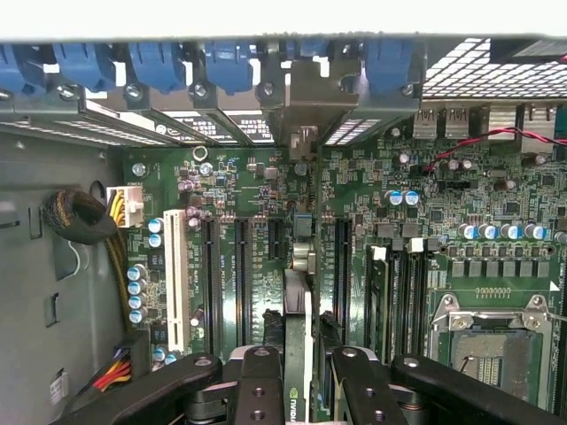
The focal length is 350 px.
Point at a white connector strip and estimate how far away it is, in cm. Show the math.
Pixel: (174, 217)
Edge pixels: (174, 210), (180, 351)
Size in the image = sqrt((180 - 174)^2 + (351 - 210)^2) = 141 px
Real size ≈ 8.6 cm
Distance from the camera = focal length * real size / size in the image = 350 * 8.6 / 141 = 21.3 cm
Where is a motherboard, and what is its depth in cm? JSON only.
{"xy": [436, 261], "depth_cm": 21.6}
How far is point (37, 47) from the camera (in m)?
0.10
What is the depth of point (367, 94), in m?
0.10
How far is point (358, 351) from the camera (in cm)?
10.8
